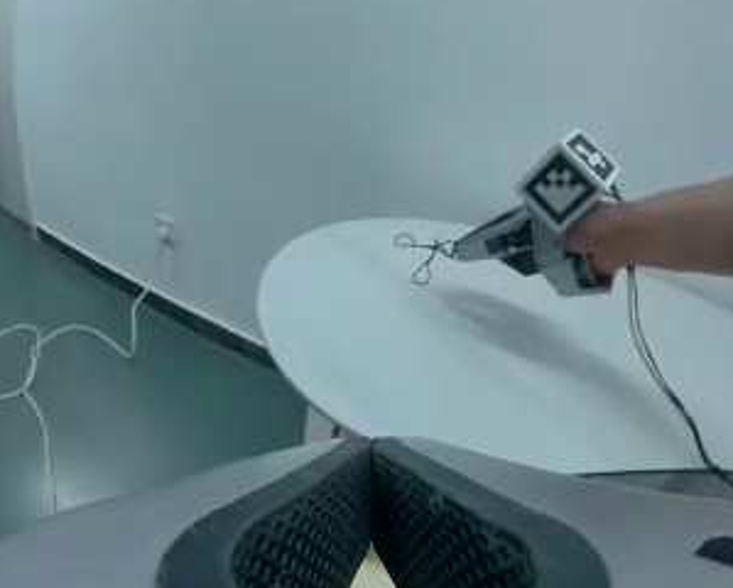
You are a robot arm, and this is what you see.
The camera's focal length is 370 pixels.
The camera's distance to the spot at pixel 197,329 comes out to 144.6 centimeters.
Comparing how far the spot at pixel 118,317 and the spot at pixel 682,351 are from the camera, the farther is the spot at pixel 118,317.
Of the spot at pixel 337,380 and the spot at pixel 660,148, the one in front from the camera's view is the spot at pixel 337,380.
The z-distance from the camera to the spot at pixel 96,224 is 145.1 centimeters.
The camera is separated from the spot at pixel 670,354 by 48.7 centimeters.
